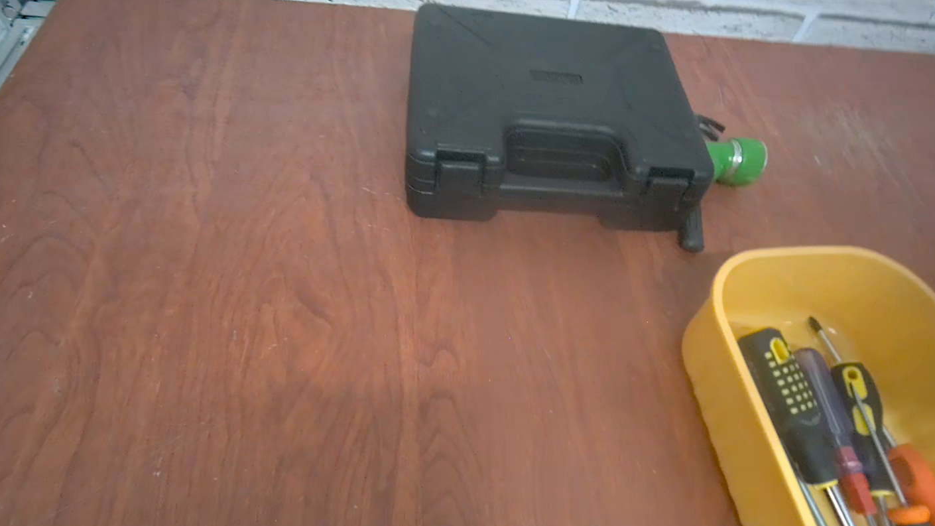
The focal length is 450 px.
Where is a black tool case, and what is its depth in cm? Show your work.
Position in the image: (552, 120)
Opposite edges: (408, 107), (704, 144)
Size in pixels = √((704 − 408)² + (144 − 107)²) = 298 px
Real size ≈ 22.4 cm
Depth = focal length × real size / size in pixels = 450 × 22.4 / 298 = 33.8 cm
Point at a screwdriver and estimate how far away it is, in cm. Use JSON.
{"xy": [782, 383], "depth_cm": 27.0}
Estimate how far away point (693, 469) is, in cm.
28.6
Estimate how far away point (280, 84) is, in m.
0.422
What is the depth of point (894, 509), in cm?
26.8
